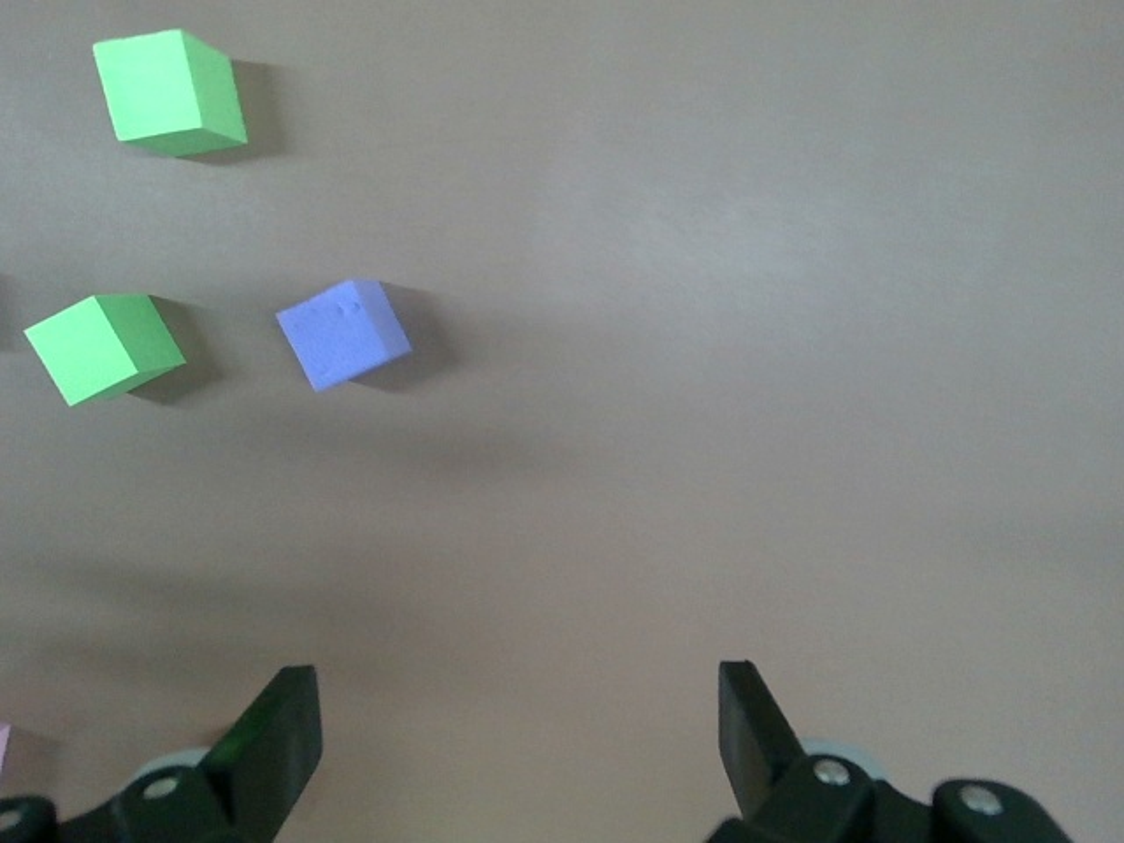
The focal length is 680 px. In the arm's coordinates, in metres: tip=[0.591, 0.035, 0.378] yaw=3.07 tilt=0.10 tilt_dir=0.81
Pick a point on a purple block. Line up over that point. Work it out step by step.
Purple block: pixel (343, 332)
Where the gripper would land: (578, 408)
Gap right in the picture ≈ -0.157 m
Gap up in the picture ≈ 0.065 m
Picture right, in the arm's axes = (cos(yaw), sin(yaw)) = (cos(3.07), sin(3.07)) = (-0.997, 0.072)
Picture up, in the arm's axes = (-sin(yaw), cos(yaw)) = (-0.072, -0.997)
Move = gap right × picture right + gap up × picture up = -0.157 × (-0.997, 0.072) + 0.065 × (-0.072, -0.997) = (0.152, -0.076) m
New position = tip + move = (0.591, 0.035) + (0.152, -0.076) = (0.743, -0.041) m
Distance to move = √(0.152² + (-0.076)²) = 0.170 m
Lined up before the move (within 0.02 m)? 0.170 ≥ 0.02, so no
